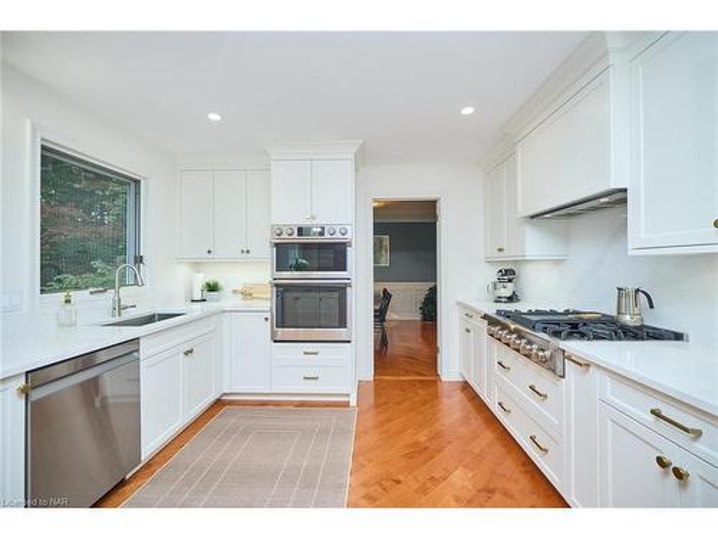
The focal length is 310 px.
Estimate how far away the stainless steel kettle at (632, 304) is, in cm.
177.1
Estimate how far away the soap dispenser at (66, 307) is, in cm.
196.2
